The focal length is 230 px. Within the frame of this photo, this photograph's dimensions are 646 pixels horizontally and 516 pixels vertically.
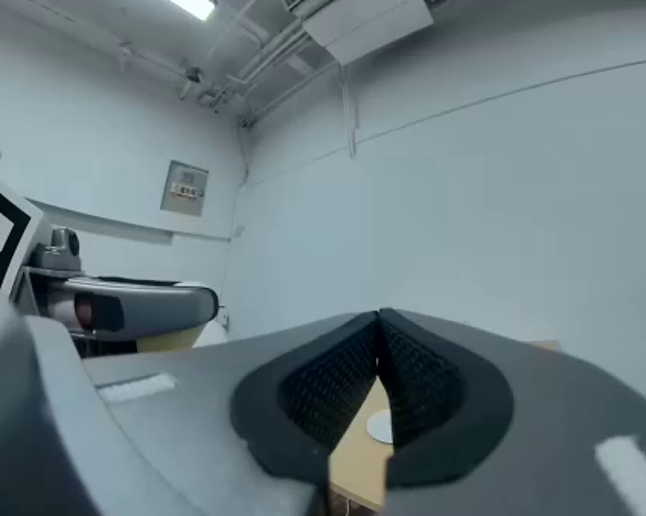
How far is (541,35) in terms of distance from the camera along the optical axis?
0.54 metres

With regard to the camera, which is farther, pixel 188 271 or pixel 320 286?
pixel 188 271

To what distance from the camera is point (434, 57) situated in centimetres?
105.7

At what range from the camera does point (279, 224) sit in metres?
2.11

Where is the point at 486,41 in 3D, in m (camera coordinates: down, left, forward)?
(-1.347, -0.974, 0.790)

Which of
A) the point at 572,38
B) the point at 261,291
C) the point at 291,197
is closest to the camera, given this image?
the point at 572,38

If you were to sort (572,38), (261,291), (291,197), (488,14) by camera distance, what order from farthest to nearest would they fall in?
(261,291) > (291,197) > (488,14) > (572,38)

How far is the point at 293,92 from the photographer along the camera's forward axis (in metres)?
1.98

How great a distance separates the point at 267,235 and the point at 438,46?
215.7cm

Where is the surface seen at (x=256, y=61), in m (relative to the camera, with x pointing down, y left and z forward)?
(-1.674, 0.703, 1.622)

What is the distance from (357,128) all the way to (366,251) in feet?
3.04

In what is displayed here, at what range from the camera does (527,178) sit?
0.77 meters

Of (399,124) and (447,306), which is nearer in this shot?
(447,306)

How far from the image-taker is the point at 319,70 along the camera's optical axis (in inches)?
65.51

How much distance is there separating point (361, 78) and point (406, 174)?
1.04m

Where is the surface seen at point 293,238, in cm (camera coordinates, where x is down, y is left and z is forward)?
(-16.0, 24.8, 195.8)

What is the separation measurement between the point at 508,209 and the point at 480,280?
1.247 ft

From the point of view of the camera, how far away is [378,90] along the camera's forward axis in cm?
139.4

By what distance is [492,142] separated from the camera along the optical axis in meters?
0.87

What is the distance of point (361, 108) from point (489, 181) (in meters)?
1.14

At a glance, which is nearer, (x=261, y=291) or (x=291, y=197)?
(x=291, y=197)

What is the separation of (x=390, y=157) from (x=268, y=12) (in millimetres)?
1556

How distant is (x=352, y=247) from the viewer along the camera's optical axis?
1.52 metres
